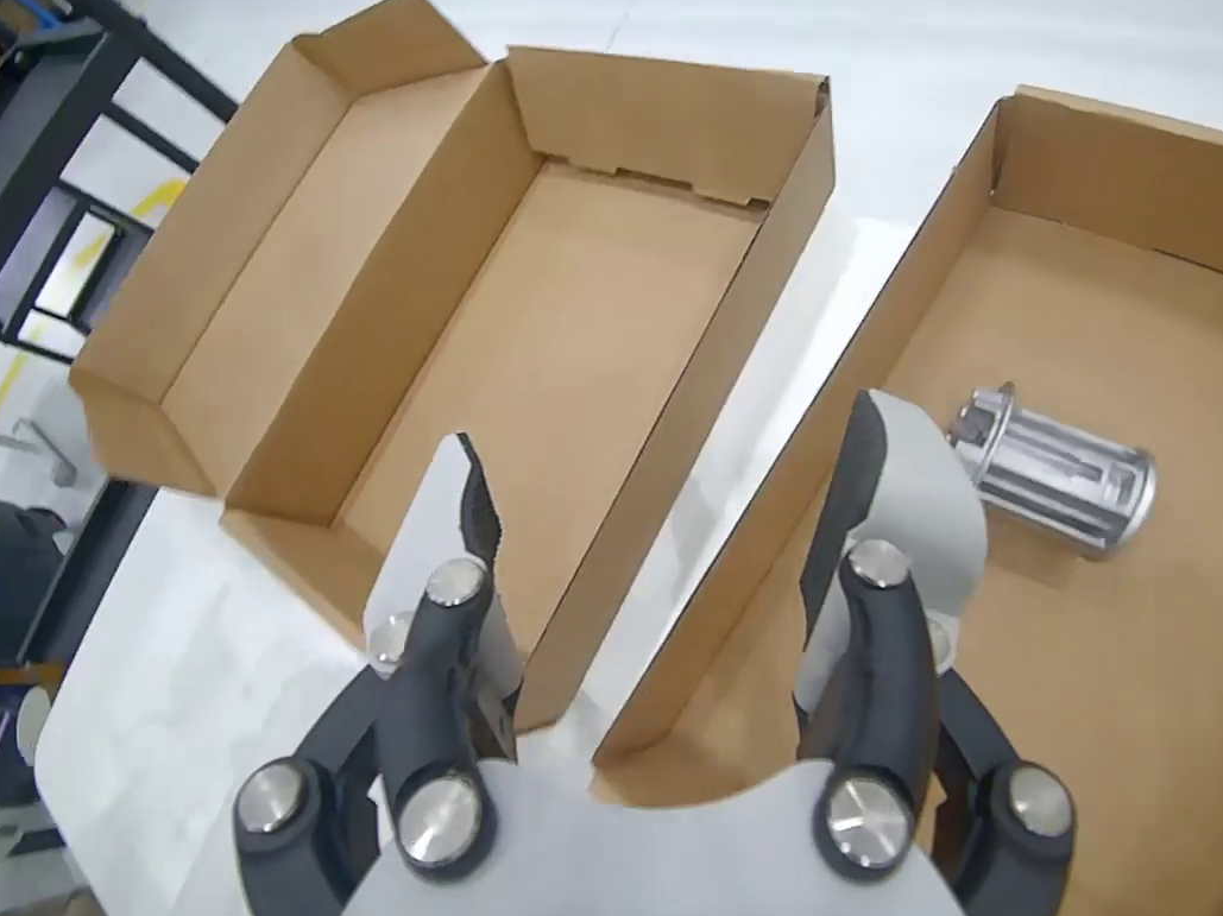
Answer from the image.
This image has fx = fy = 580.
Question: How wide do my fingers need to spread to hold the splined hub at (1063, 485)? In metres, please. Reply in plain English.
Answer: The physical width of the splined hub at (1063, 485) comes out to 0.039 metres.

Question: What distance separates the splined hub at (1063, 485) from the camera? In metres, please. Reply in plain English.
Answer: The z-distance from the camera to the splined hub at (1063, 485) is 0.206 metres.

